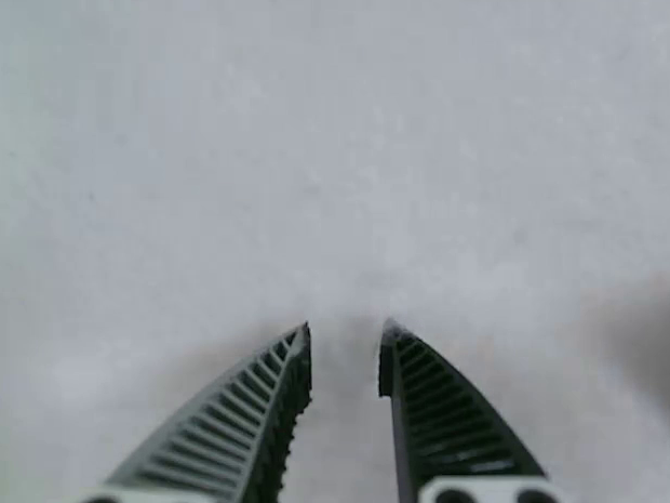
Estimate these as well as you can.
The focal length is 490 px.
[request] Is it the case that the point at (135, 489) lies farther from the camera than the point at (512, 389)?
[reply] No
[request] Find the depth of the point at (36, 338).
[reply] 5.4 inches
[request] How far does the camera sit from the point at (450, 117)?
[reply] 5.2 inches
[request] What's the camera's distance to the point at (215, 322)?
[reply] 5.4 inches
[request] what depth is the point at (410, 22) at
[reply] 5.1 inches
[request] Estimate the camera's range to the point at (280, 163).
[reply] 5.2 inches
